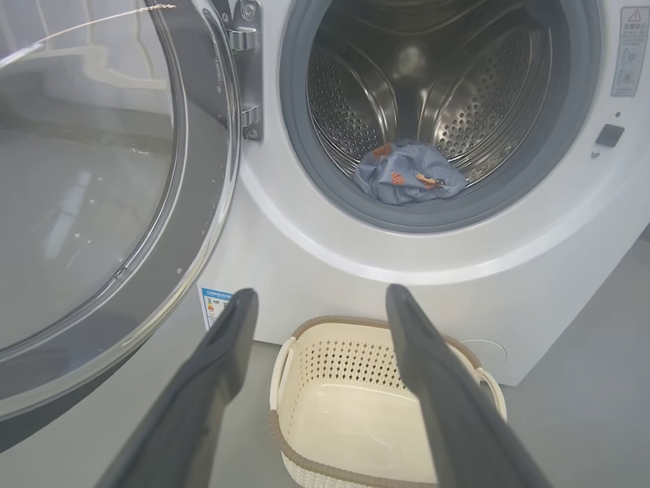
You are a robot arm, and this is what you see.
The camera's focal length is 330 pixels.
> Find the distance between point (x=523, y=164) and the camera.
14.8 inches
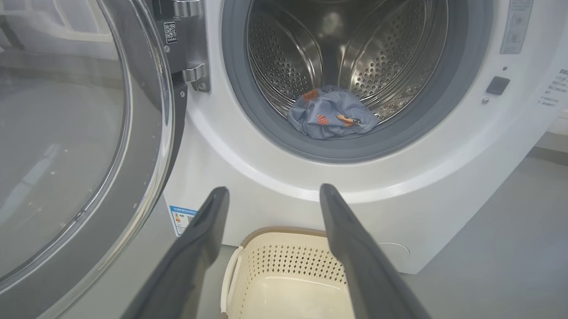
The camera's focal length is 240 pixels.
> Find the distance between point (x=462, y=18) and the camera.
10.3 inches
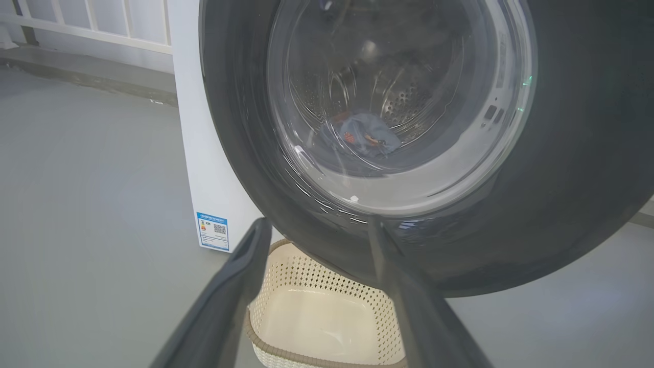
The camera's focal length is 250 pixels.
> Find the distance between point (x=345, y=308) and the camera.
21.0 inches
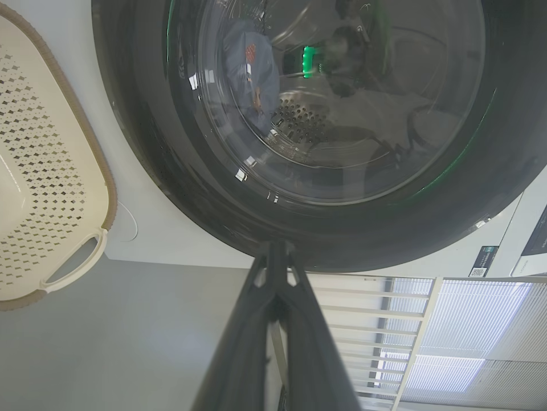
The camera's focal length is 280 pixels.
> Find the distance between point (x=32, y=47) and the camera.
12.5 inches
